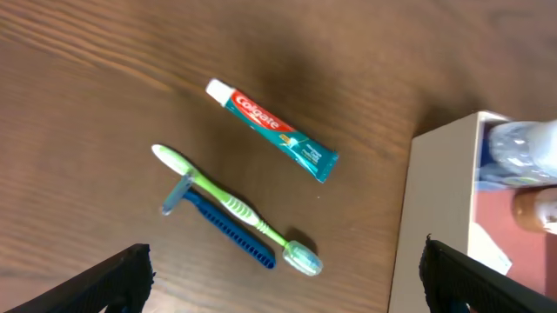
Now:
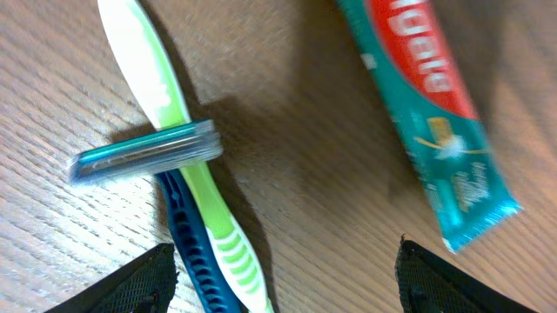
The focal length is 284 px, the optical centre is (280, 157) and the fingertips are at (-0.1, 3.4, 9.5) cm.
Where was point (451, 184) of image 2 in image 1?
[303, 155]
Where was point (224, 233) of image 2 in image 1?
[227, 199]
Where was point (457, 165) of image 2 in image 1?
[300, 147]
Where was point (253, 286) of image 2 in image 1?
[247, 214]
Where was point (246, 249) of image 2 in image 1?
[238, 202]
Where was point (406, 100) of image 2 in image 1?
[269, 133]
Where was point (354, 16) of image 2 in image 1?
[240, 116]
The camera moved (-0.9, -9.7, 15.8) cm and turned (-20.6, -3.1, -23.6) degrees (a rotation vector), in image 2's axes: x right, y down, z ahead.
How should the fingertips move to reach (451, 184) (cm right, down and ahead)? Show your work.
Match in image 1: (303, 155)
Lens distortion: small
With the camera's turn undone = (303, 155) rotated by (20.6, 3.1, 23.6) degrees = (341, 65)
Shift in y = 65 - 184 = -119 px
Pixels from centre = 65 - 157 = -92 px
Depth = (focal length · move down - pixels from centre · move ahead) / shift = (284 · (-9.7) - (-92) · 15.8) / (-119) = (-2754.8 - (-1453.6)) / (-119) = -1301.2 / (-119) = 10.9 cm
Right of the camera = (x - centre x) · depth / focal length = (451 - 280) · 10.9 / 284 = 6.6 cm
Down from the camera = (y - centre y) · depth / focal length = (184 - 157) · 10.9 / 284 = 1.0 cm
From the fingertips = (right, down, depth) - fingertips = (6.6, 1.0, 10.9) - (-0.1, 3.4, 9.5) = (6.7, -2.4, 1.4) cm
If I closed now, would that point be between the fingertips? no
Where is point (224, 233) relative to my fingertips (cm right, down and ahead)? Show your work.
Match in image 1: (227, 199)
Lens distortion: small
With the camera's turn undone = (227, 199) rotated by (20.6, 3.1, 23.6) degrees = (250, 76)
Shift in y = 76 - 233 = -157 px
Pixels from centre = 76 - 157 = -81 px
Depth = (focal length · move down - pixels from centre · move ahead) / shift = (284 · (-9.7) - (-81) · 15.8) / (-157) = (-2754.8 - (-1279.8)) / (-157) = -1475 / (-157) = 9.4 cm
Right of the camera = (x - centre x) · depth / focal length = (224 - 280) · 9.4 / 284 = -1.9 cm
Down from the camera = (y - centre y) · depth / focal length = (233 - 157) · 9.4 / 284 = 2.5 cm
From the fingertips = (right, down, depth) - fingertips = (-1.9, 2.5, 9.4) - (-0.1, 3.4, 9.5) = (-1.8, -0.9, -0.1) cm
If I closed now, would that point be between the fingertips? yes
